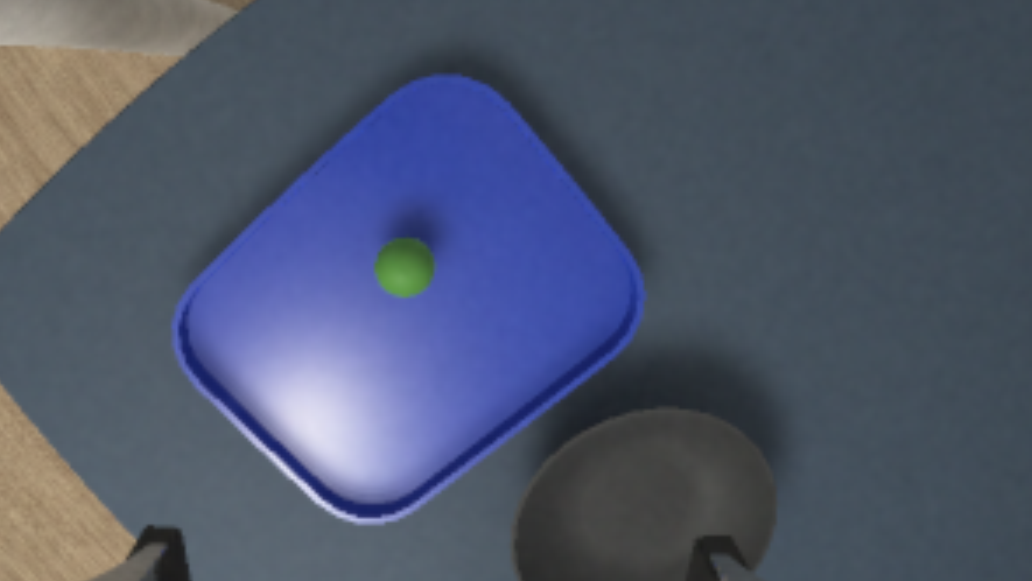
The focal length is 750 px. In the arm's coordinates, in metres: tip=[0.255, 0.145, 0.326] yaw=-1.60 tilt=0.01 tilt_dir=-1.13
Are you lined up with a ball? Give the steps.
Ball: pixel (404, 267)
Spot straight below the gripper: (439, 260)
Error right in the image ≈ -0.018 m
Error up in the image ≈ 0.003 m
Image right, in the arm's axes = (cos(yaw), sin(yaw)) = (cos(-1.60), sin(-1.60)) = (-0.029, -1.000)
Image up, in the arm's axes = (-sin(yaw), cos(yaw)) = (1.000, -0.029)
Move = error right × image right + error up × image up = -0.018 × (-0.029, -1.000) + 0.003 × (1.000, -0.029) = (0.004, 0.018) m
New position = tip + move = (0.255, 0.145) + (0.004, 0.018) = (0.259, 0.163) m
Distance to move = √(0.004² + 0.018²) = 0.018 m
Lined up (within 0.02 m)? 0.018 < 0.02, so yes
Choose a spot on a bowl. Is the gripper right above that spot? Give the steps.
Bowl: pixel (638, 519)
Spot straight below the gripper: (439, 260)
Error right in the image ≈ 0.138 m
Error up in the image ≈ -0.173 m
Image right, in the arm's axes = (cos(yaw), sin(yaw)) = (cos(-1.60), sin(-1.60)) = (-0.029, -1.000)
Image up, in the arm's axes = (-sin(yaw), cos(yaw)) = (1.000, -0.029)
Move = error right × image right + error up × image up = 0.138 × (-0.029, -1.000) + (-0.173) × (1.000, -0.029) = (-0.177, -0.133) m
New position = tip + move = (0.255, 0.145) + (-0.177, -0.133) = (0.078, 0.012) m
Distance to move = √((-0.177)² + (-0.133)²) = 0.221 m
Lined up (within 0.02 m)? 0.221 ≥ 0.02, so no
